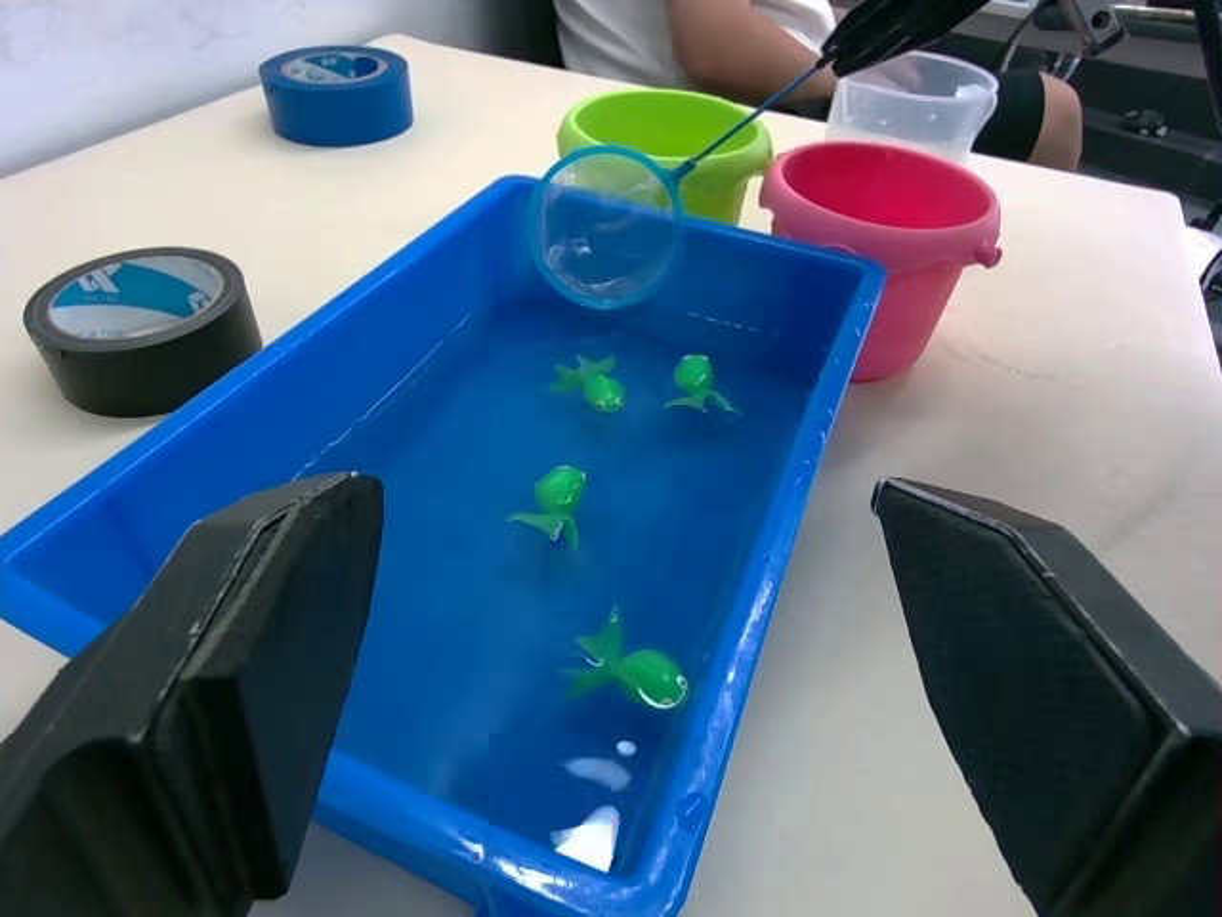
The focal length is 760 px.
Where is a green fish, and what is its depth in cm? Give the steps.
Location: (652, 679)
Opposite edges: (581, 639), (653, 708)
Size in the image = sqrt((653 - 581)^2 + (708 - 639)^2) = 100 px
Physical size: about 3.1 cm
Distance = focal length * physical size / size in the image = 760 * 3.1 / 100 = 23.6 cm
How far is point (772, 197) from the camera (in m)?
0.346
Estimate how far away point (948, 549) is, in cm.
8.4
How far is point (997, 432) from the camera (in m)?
0.358
